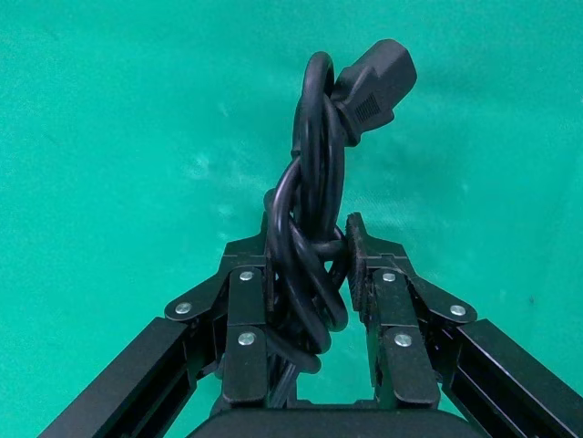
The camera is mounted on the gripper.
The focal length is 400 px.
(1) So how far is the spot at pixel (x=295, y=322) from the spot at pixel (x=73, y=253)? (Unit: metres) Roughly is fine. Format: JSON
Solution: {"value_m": 0.16}
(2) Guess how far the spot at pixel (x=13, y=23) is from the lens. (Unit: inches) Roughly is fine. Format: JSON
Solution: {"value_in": 9}
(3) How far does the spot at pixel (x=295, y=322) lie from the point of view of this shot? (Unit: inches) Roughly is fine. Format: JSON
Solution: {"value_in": 6}
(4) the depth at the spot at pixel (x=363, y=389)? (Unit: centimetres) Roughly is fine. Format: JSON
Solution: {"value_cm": 23}
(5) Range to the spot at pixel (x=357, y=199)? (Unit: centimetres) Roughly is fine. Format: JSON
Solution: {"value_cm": 22}
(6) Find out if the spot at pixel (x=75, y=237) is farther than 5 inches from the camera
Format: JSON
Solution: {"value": true}
